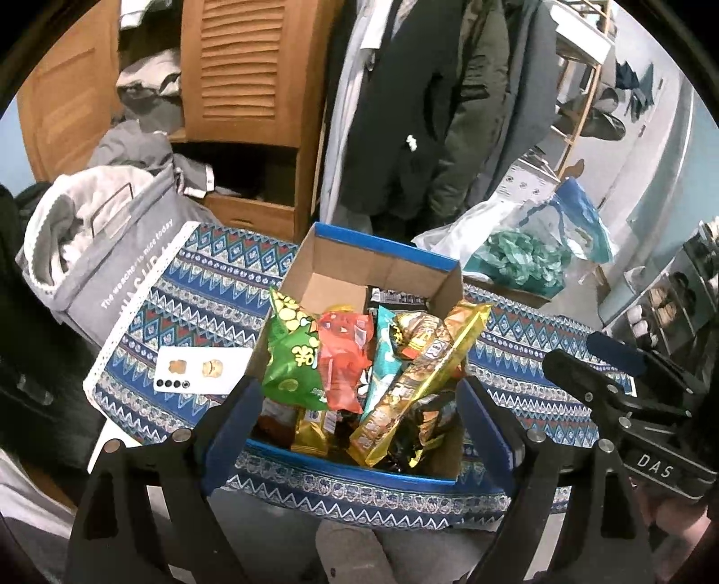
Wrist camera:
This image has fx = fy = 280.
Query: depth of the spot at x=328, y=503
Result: 26.4 cm
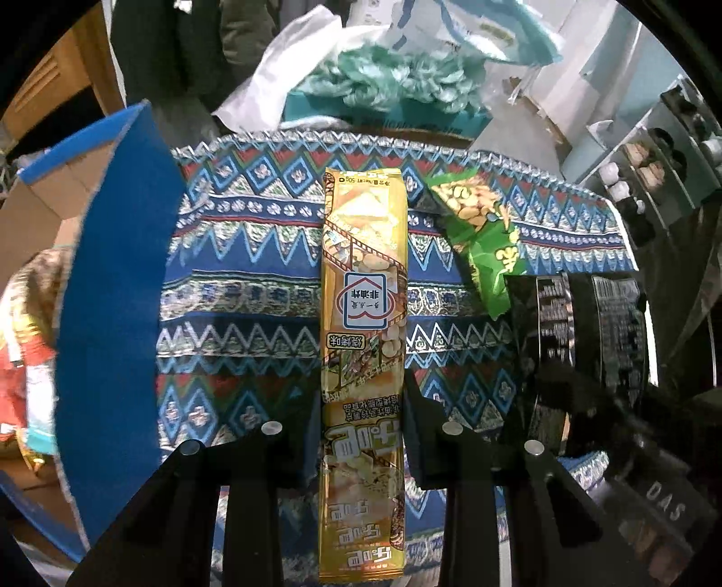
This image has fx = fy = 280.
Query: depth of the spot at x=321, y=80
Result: 28.0 cm
